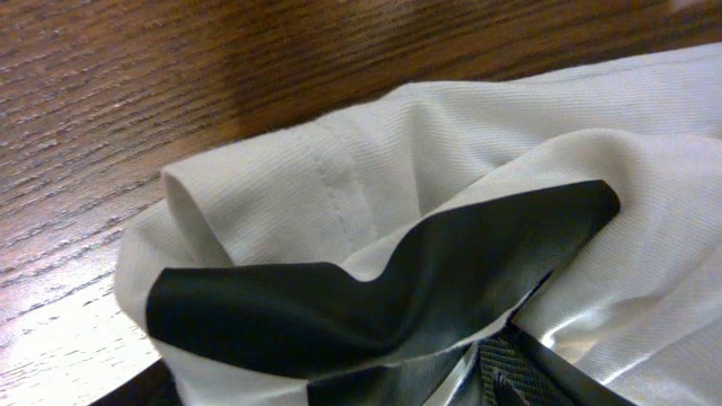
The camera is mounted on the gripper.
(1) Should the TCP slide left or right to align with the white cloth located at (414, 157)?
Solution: Right, that's it.
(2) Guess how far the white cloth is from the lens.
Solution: It's 3 inches away.
